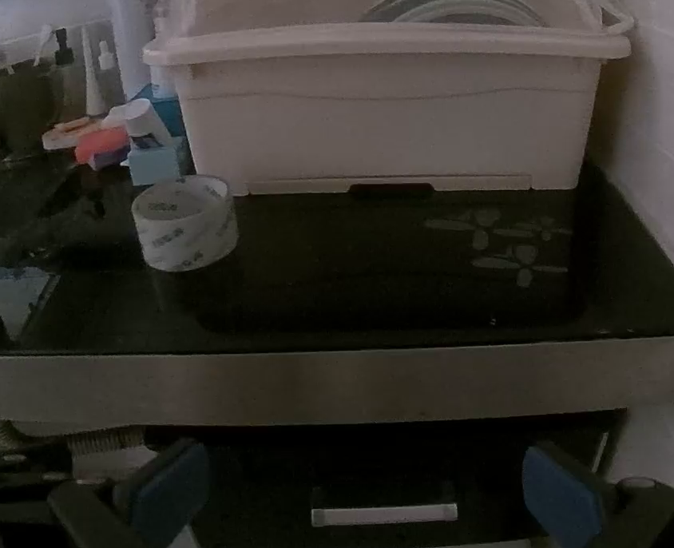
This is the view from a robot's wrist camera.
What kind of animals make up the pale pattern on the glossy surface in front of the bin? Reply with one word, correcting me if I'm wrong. Flowers
Is the point at (x=63, y=165) more in the foreground than the white bar handle located at (x=383, y=516)? Answer in JSON. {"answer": false}
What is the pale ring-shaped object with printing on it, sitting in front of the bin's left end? It is a roll of tape.
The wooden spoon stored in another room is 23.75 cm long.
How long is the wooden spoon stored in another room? The wooden spoon is 23.75 cm long.
For this image, is the black counter located at (x=649, y=289) less than 20in away from the camera? Answer in JSON. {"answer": true}
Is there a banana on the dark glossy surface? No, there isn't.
